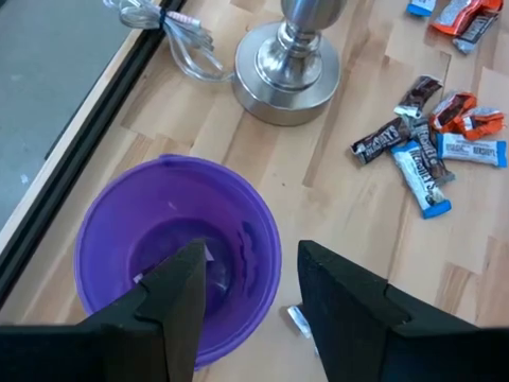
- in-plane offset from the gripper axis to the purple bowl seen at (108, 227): Left: 10 centimeters, then down: 7 centimeters.
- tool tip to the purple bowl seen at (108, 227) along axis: 16 centimeters.
